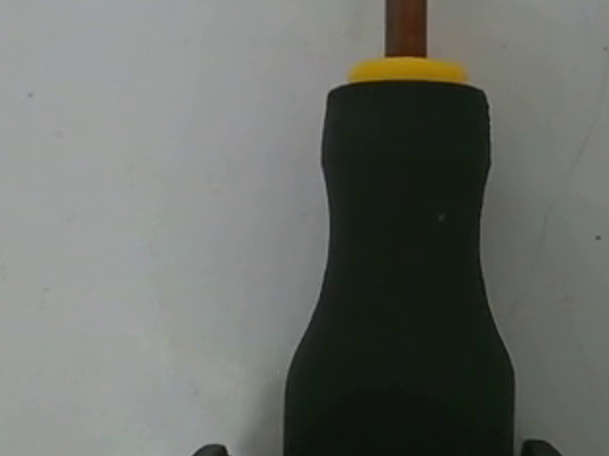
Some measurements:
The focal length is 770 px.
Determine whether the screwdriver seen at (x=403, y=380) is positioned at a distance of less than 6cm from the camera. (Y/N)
N
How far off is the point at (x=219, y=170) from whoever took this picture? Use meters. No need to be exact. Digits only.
0.10
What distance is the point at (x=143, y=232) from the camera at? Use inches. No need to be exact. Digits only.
4
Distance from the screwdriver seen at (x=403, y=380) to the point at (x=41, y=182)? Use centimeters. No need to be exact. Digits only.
6
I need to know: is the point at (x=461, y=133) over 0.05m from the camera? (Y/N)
Y
